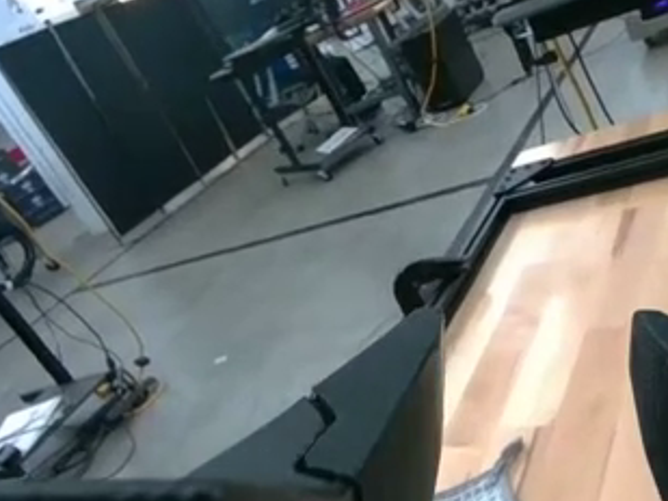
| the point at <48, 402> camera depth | 355.0 centimeters |
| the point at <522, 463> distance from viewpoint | 50.8 centimeters |
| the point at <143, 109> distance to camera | 582.9 centimeters |
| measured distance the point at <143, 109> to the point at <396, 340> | 602.5 centimeters |
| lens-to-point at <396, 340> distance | 9.3 centimeters |
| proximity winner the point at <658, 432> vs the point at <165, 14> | The point at <658, 432> |
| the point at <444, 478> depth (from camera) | 54.1 centimeters |
